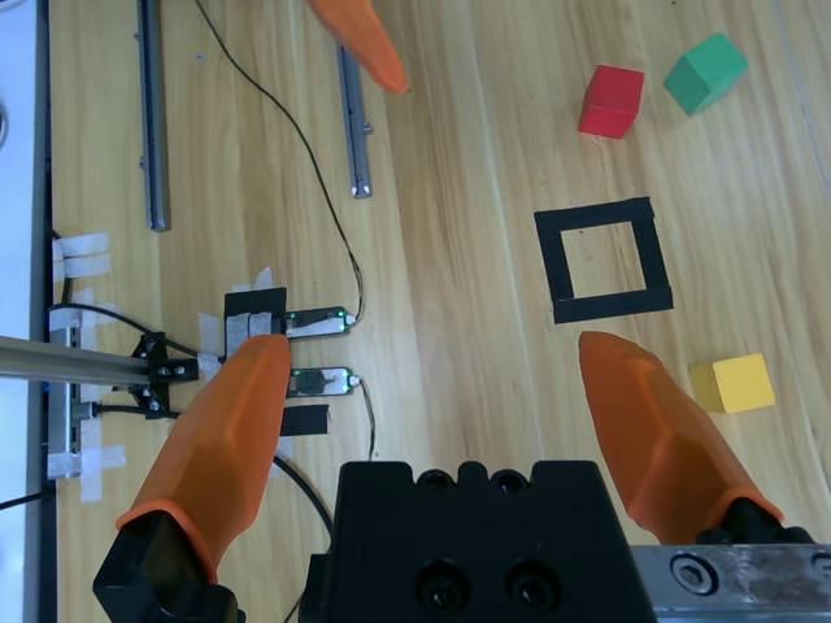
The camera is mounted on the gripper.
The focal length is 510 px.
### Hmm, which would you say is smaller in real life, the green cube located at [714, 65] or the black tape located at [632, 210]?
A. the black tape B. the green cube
B.

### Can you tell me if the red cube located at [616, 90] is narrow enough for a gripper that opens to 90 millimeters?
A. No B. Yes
B.

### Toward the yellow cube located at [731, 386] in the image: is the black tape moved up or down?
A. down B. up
A.

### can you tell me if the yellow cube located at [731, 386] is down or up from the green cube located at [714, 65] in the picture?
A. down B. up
A.

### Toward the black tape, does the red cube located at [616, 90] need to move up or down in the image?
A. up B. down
B.

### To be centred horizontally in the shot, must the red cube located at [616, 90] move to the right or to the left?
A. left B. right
A.

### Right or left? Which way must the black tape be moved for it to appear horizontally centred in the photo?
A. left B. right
A.

